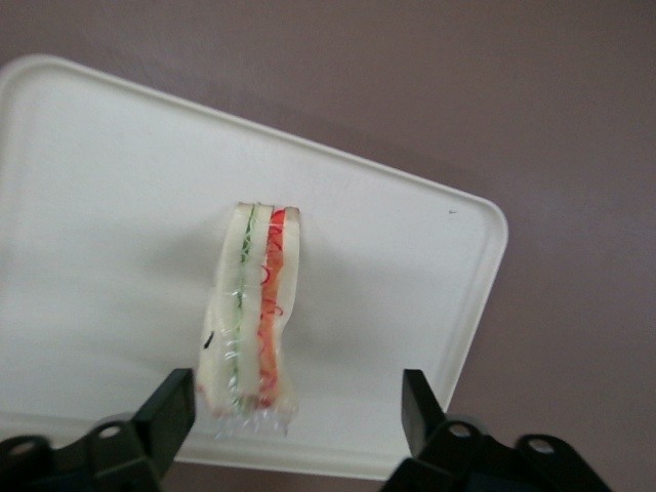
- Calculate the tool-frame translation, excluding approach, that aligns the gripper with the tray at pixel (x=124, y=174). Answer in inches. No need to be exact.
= 5 to the left, then 3 up
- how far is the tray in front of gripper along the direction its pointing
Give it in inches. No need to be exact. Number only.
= 5
